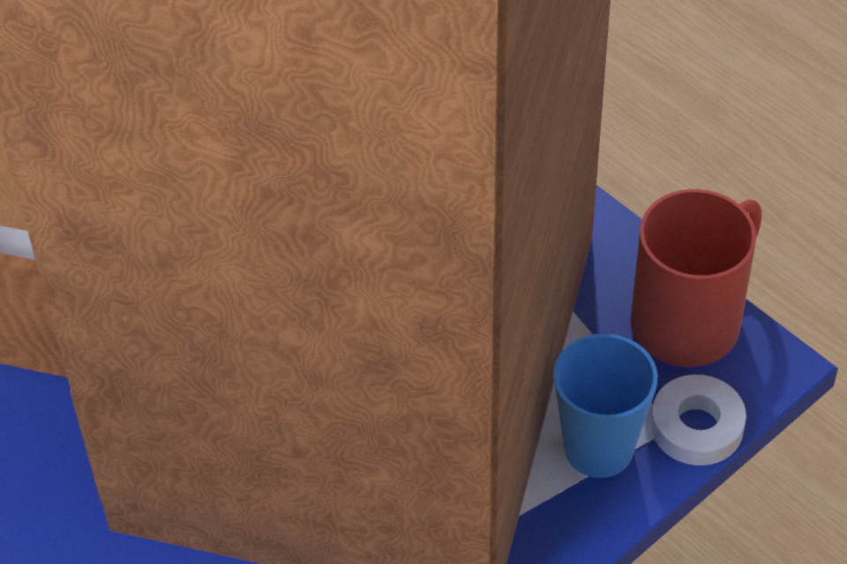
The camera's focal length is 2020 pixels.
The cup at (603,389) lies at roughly 4.9 ft from the camera.
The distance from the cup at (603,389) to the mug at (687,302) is 0.3 ft.
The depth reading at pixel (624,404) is 4.9 ft.
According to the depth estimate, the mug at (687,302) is 4.9 ft from the camera.
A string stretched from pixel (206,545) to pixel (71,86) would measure 1.6 ft.
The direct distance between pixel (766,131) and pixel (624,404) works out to 3.6 ft.
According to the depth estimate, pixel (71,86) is 3.6 ft from the camera.
